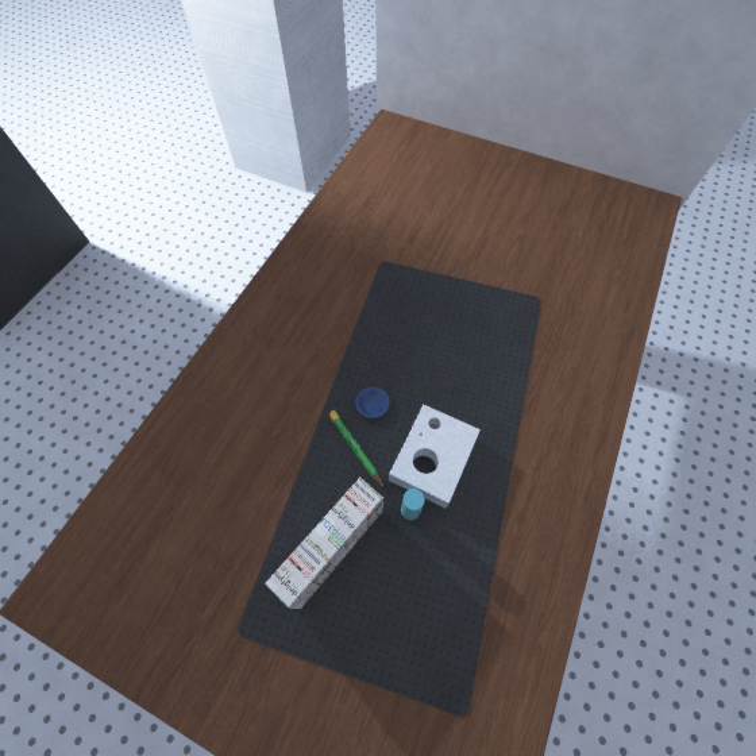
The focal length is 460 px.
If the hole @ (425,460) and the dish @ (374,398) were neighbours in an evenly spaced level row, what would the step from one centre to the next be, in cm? 12.3 cm
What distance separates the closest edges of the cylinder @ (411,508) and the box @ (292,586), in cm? 2.5 cm
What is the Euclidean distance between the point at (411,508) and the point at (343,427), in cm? 16.8 cm
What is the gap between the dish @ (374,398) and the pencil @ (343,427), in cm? 2.8 cm
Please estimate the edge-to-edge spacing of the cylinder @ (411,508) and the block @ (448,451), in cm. 1.0 cm
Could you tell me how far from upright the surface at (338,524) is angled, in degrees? 90°
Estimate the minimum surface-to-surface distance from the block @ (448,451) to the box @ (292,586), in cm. 3.8 cm
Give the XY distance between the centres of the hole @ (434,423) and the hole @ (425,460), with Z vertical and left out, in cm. 5.7 cm
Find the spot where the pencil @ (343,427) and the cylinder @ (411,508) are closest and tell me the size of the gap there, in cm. 3.0 cm
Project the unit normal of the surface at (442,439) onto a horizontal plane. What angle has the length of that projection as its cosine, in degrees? 90°
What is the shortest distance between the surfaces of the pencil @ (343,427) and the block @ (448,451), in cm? 0.9 cm
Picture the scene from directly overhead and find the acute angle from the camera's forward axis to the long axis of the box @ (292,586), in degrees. 41°
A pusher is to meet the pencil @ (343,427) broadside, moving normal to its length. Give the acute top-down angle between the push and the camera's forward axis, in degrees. 56°
